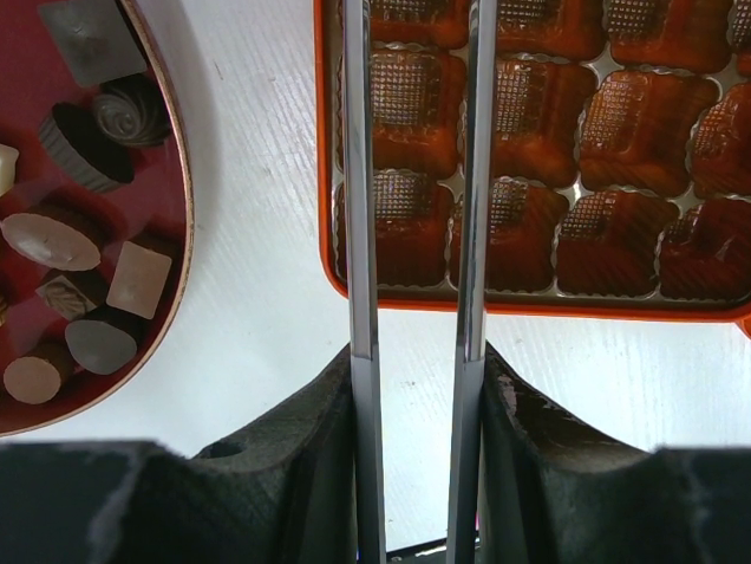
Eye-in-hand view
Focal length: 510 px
the chocolate at <50, 241> depth	0.214 metres
viewer distance to the dark-red plate at <7, 79>	0.197 metres
the chocolate at <50, 241> measured width	0.025 metres
